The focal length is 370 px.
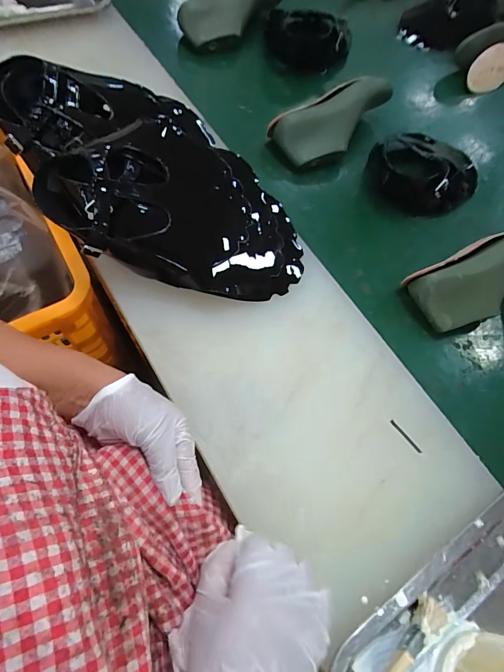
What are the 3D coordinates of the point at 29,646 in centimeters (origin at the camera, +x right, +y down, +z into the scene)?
(-9.7, 13.5, 15.8)

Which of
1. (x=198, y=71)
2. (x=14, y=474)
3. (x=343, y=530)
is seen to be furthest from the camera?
(x=198, y=71)

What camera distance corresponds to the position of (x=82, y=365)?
316mm

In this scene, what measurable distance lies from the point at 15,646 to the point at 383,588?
0.298m

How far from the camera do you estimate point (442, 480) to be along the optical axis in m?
0.378

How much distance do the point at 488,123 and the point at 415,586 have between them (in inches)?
33.51

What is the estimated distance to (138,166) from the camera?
1.241 ft

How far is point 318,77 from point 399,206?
37.0 cm

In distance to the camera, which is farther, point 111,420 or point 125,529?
point 111,420

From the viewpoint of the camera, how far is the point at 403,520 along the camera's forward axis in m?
0.358

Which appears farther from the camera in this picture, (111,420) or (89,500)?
(111,420)

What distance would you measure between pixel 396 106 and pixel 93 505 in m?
0.820

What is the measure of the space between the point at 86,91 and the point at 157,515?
482 millimetres

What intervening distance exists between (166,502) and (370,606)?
7.93 inches

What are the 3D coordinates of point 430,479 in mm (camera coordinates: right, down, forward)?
(178, 145, 378)

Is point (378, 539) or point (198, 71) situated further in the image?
point (198, 71)

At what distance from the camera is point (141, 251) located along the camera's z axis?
39.1 cm

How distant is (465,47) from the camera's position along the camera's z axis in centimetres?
77.3

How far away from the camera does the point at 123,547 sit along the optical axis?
0.780ft

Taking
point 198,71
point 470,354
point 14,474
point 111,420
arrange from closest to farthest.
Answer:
point 14,474, point 111,420, point 470,354, point 198,71

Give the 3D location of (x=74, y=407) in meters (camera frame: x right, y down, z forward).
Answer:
(-0.154, 0.062, 0.315)

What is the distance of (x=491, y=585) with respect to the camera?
0.350m

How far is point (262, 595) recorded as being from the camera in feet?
0.788
